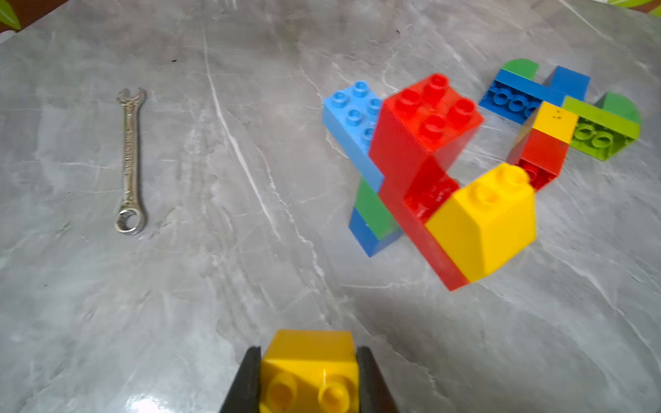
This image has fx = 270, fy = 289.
How far does the camera sit from the yellow brick at <309, 383>? Report lengths in cm. Format: JSON Answer: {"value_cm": 8.3}
What's the distance to the surface at <212, 381> from the camera position? Report lengths in cm. Format: JSON Answer: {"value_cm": 18.4}
Quick one: depth of the surface at <250, 41>? Report lengths in cm. Format: JSON Answer: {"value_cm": 35.0}
Checking: how far is the yellow brick at <309, 383> from the surface at <172, 168>? Report lengths in cm. Format: JSON Answer: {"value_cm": 24.8}
Any idea how far the surface at <51, 71> is from the surface at <529, 19>? Report lengths in cm. Format: JSON Answer: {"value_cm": 62.5}
Can you see whether the surface at <51, 71> or the surface at <286, 256> is farther from the camera? Format: JSON Answer: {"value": "surface at <51, 71>"}
Pick the nearer of the surface at <172, 168> and the surface at <338, 41>. Format: JSON Answer: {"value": "surface at <172, 168>"}
From the camera, how far is the surface at <529, 19>? Report lengths in cm. Format: JSON Answer: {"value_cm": 39.3}
